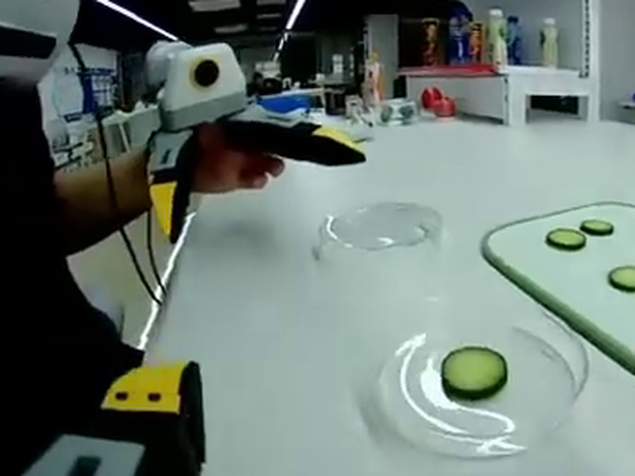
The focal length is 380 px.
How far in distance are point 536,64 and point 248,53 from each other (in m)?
6.00

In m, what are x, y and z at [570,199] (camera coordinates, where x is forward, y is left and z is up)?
(0.349, -0.275, 0.038)

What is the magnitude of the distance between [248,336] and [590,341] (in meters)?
0.20

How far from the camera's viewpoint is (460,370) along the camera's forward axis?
6.42 inches

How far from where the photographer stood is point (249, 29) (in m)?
5.93

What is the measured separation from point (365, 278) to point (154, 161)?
0.18 m

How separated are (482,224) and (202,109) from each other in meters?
0.27

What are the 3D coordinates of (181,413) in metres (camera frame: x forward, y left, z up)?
(0.085, 0.037, -0.044)

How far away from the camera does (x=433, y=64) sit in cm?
133.4

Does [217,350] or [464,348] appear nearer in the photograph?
[464,348]

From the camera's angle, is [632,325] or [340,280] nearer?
[632,325]

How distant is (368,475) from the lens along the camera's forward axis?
12.8 cm

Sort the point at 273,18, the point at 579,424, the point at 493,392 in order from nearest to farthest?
the point at 579,424
the point at 493,392
the point at 273,18

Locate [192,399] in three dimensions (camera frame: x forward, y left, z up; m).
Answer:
(0.100, 0.039, -0.047)

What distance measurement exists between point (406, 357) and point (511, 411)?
63mm

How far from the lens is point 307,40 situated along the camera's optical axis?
5809 mm

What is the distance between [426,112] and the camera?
3.526ft

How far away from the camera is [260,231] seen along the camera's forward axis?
14.90 inches

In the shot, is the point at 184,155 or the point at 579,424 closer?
the point at 579,424

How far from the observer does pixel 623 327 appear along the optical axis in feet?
0.51

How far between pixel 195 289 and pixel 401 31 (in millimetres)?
6505

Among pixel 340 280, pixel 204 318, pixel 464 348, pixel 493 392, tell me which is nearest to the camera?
pixel 493 392

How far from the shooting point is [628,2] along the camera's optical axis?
1773mm
